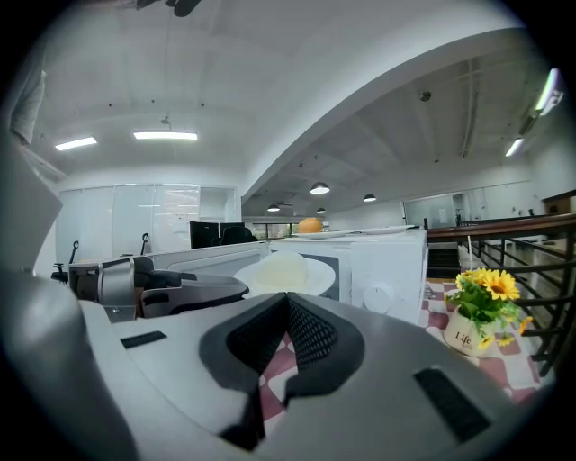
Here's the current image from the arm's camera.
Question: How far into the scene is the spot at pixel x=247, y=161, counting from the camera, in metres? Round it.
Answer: 3.22 m

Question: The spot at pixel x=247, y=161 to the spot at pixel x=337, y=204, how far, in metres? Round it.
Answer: 4.23 m

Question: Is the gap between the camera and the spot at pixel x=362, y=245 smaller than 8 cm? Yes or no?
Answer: no

